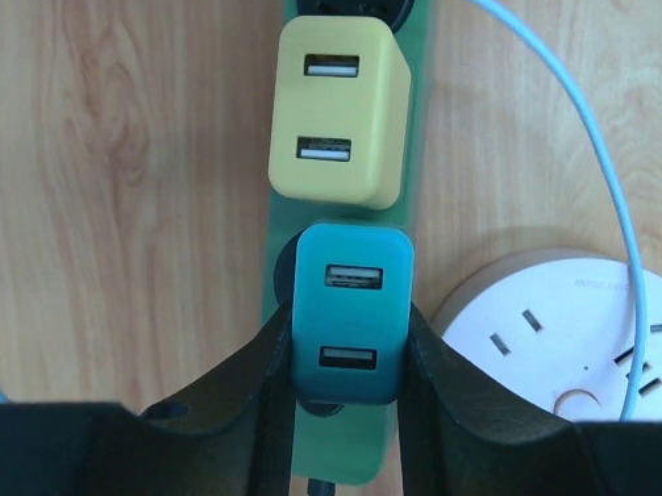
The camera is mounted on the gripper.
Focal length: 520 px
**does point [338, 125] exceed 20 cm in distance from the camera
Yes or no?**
no

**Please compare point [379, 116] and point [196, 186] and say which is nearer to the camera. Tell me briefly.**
Checking point [379, 116] against point [196, 186], the one with less depth is point [379, 116].

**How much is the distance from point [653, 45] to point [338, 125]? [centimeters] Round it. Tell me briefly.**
The Euclidean distance from point [653, 45] to point [338, 125] measures 13 cm.

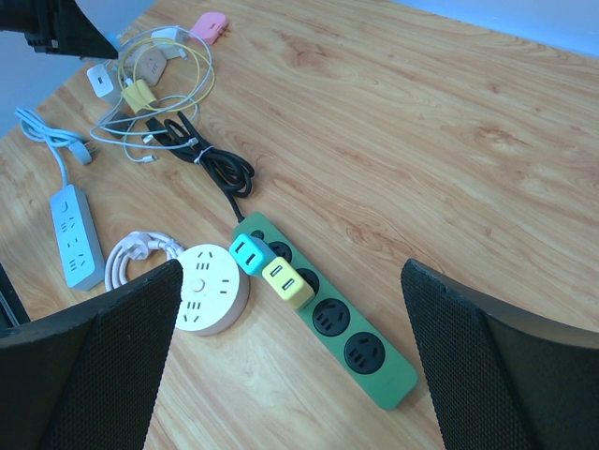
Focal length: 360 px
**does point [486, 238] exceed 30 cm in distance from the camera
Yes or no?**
yes

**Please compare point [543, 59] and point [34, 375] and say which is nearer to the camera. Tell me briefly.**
Checking point [543, 59] against point [34, 375], the one with less depth is point [34, 375].

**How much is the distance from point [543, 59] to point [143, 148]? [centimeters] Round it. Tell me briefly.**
The Euclidean distance from point [543, 59] to point [143, 148] measures 57 cm.

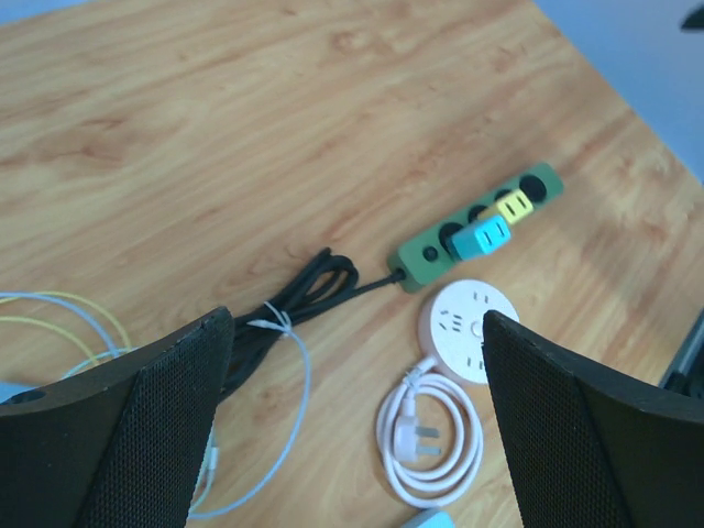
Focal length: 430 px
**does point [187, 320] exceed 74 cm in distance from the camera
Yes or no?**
no

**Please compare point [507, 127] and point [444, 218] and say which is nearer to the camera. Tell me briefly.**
Checking point [507, 127] against point [444, 218], the one with less depth is point [444, 218].

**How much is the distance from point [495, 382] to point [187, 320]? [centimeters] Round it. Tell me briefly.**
The Euclidean distance from point [495, 382] to point [187, 320] measures 29 cm.

